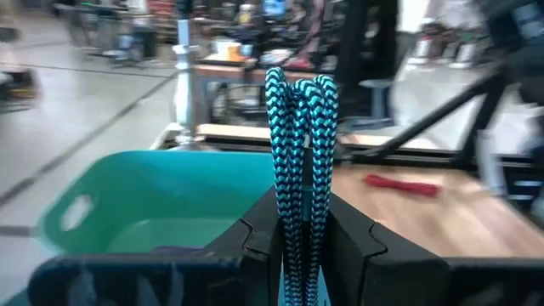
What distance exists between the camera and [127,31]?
5342 millimetres

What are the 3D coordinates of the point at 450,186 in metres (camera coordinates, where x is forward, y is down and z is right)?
(0.650, 0.074, 0.420)

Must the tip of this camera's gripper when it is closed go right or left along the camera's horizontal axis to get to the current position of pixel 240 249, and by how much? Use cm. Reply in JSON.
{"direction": "left", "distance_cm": 1.7}

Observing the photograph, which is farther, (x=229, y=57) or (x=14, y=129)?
(x=14, y=129)

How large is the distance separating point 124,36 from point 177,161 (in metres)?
6.156

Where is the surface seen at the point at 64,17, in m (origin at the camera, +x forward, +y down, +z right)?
(5.121, -2.601, -3.946)

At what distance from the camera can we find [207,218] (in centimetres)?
44.0

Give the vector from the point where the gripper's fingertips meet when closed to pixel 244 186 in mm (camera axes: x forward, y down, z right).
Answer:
(319, 29, -56)

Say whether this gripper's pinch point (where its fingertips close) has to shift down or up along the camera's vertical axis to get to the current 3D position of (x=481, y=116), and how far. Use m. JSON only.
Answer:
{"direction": "up", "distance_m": 0.113}

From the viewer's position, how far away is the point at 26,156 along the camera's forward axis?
2263 mm

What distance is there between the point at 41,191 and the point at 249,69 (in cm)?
167.7

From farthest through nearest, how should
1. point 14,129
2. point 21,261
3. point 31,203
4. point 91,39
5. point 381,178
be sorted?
point 91,39
point 14,129
point 31,203
point 21,261
point 381,178

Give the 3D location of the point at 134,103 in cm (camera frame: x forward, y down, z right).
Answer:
(369.6, -70.7, -187.9)

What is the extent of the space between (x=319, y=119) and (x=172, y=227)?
0.408m

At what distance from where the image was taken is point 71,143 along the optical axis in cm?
254.4

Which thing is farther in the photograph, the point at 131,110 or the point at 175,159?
the point at 131,110

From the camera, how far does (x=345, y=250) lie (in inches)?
2.71

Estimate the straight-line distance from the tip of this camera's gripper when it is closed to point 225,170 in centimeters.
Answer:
31.7

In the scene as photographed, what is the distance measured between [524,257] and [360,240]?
1.899 ft

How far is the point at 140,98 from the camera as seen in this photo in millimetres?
3881

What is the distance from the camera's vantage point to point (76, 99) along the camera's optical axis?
11.736 feet

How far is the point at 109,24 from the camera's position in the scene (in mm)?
5241

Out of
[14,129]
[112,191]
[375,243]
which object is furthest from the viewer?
[14,129]

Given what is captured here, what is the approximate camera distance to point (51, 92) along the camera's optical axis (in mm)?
3700

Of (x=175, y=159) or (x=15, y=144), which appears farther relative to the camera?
(x=15, y=144)

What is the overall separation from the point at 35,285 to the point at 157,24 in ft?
21.139

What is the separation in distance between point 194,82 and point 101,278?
1.662 feet
